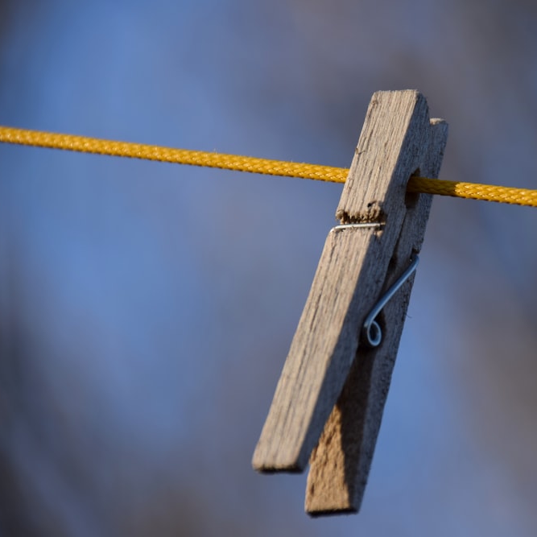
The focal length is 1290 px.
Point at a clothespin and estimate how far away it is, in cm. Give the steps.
Location: (356, 309)
Edges: (307, 512), (411, 90)
Size in the image = sqrt((411 - 307)^2 + (512 - 90)^2) = 435 px
Real size ≈ 8.2 cm
Depth = focal length * real size / size in the image = 1290 * 8.2 / 435 = 24.3 cm
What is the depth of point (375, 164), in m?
0.258
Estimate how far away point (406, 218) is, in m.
0.260
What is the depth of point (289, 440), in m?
0.226
